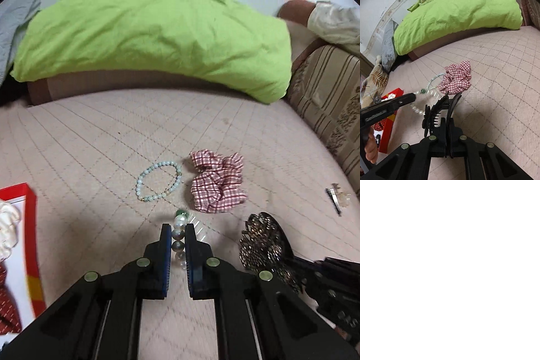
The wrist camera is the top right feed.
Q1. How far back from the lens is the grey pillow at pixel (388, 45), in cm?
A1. 46.2 centimetres.

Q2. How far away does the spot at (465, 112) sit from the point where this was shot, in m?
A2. Roughly 0.162 metres.

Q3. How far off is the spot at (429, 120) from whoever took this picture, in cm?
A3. It's roughly 11.2 centimetres from the lens.

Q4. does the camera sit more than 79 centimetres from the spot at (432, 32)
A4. no

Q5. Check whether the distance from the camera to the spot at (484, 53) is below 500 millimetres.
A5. yes

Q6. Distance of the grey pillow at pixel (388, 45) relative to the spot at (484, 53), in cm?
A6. roughly 62.0 centimetres

